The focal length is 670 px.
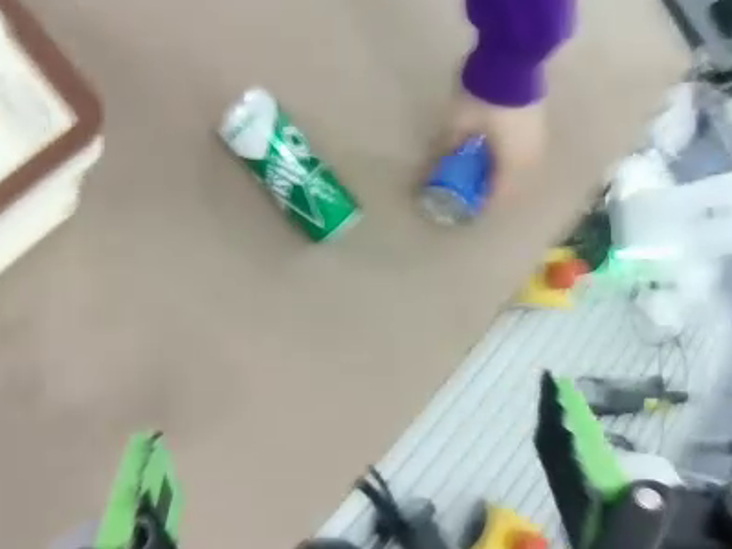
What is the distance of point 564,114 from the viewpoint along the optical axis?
737 millimetres

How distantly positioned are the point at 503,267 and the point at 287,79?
0.286 m

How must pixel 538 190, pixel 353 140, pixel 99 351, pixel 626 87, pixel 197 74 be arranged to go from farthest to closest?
1. pixel 626 87
2. pixel 538 190
3. pixel 353 140
4. pixel 197 74
5. pixel 99 351

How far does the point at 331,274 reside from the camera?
579mm

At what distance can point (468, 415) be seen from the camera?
0.798m

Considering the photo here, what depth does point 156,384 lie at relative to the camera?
19.66 inches

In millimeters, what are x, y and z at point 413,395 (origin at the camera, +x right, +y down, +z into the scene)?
(45, 112, 608)

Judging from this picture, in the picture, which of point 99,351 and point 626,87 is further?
point 626,87

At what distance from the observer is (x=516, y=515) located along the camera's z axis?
2.486 ft

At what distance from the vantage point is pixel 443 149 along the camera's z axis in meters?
0.647

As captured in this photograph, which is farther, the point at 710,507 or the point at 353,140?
the point at 353,140

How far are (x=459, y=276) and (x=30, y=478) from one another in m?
0.426

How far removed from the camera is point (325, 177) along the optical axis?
1.744ft

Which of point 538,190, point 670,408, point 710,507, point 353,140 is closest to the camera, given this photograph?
point 710,507

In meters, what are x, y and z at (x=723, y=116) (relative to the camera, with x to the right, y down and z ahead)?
(1.576, -0.670, 2.574)

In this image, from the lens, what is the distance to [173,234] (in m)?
0.515

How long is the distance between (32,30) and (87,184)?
0.684 feet

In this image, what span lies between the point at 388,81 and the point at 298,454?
355 millimetres

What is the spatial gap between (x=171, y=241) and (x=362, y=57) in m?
0.256

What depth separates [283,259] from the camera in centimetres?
55.9

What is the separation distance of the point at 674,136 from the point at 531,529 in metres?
1.961

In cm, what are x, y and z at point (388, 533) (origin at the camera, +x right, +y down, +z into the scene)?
(2.8, 29.3, 71.8)
